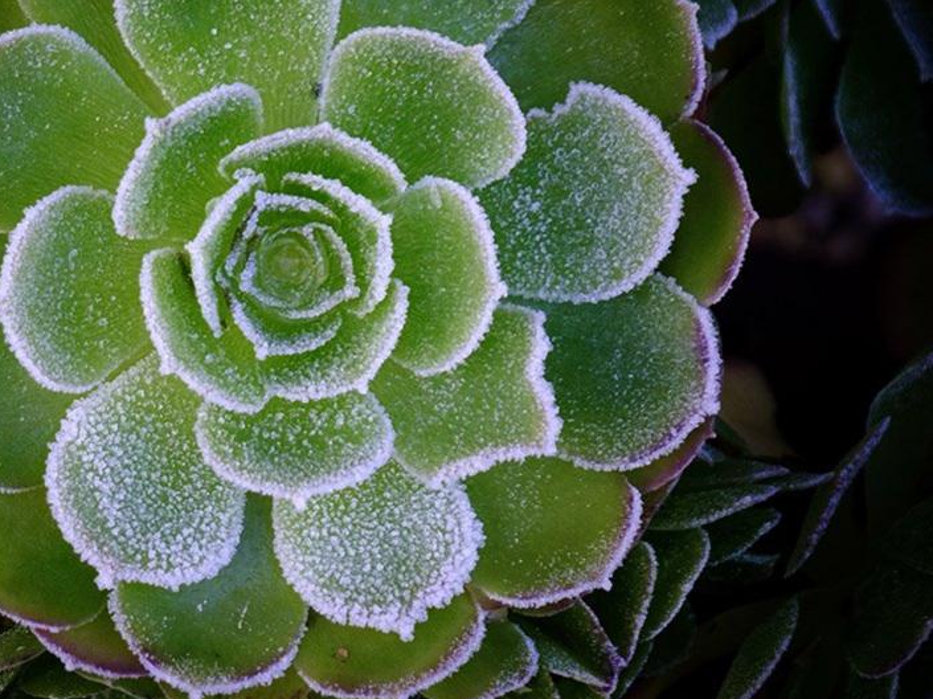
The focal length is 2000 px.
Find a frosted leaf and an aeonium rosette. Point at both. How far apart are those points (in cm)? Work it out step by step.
Frosted leaf: pixel (140, 483), depth ≈ 28.7 cm
Aeonium rosette: pixel (289, 261), depth ≈ 28.5 cm
Gap across the image ≈ 3.8 cm
Depth gap = 28.7 - 28.5 = 0.2 cm
Total distance = √(gap across the image² + depth gap²) = √(3.8² + 0.2²) = 3.8 cm
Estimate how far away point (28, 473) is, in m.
0.293
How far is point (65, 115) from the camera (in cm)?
29.2
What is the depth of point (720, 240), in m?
0.295
